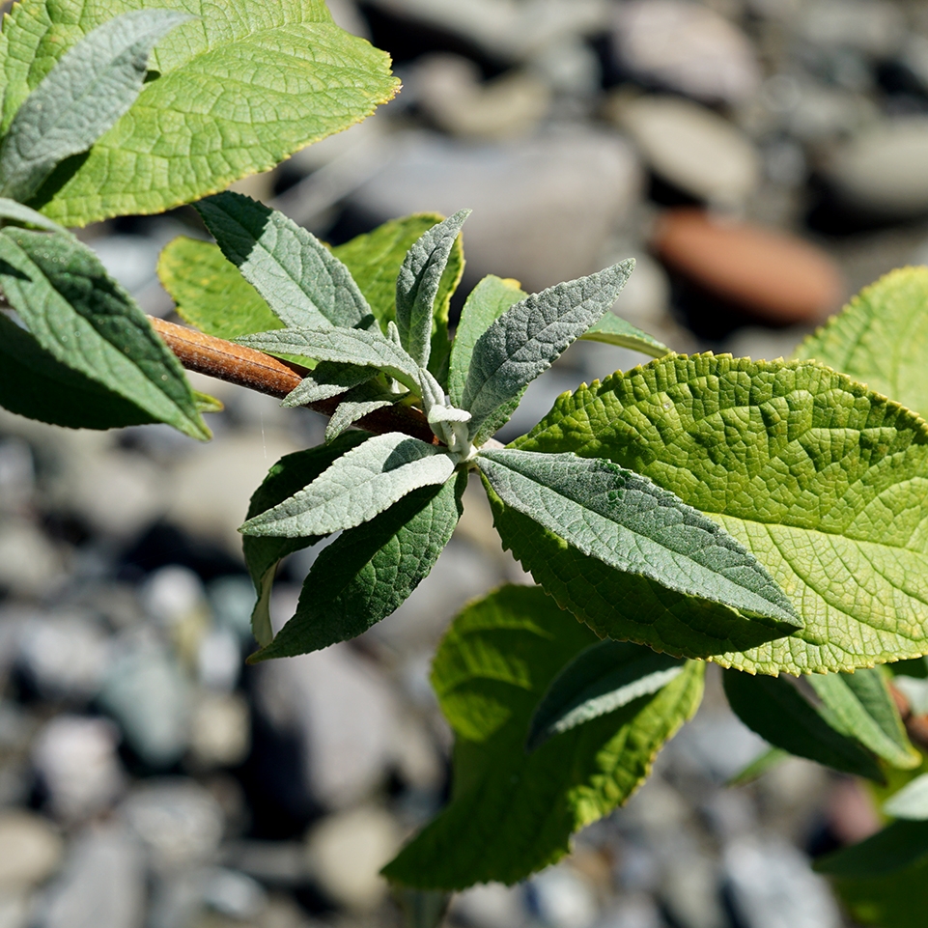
Query: Looking at the brown woody stem, how wide is it? Give it in centimeters. Digits only.
Result: 0.7
Query: open gripper how much for the large broad leaf seen at x=496, y=760? Give it in centimeters. Digits only.
Result: 4.6
Query: what is distance between the large broad leaf seen at x=496, y=760 and the gray rock seen at x=516, y=199
Give it in centimeters. Digits only.
Result: 47.3
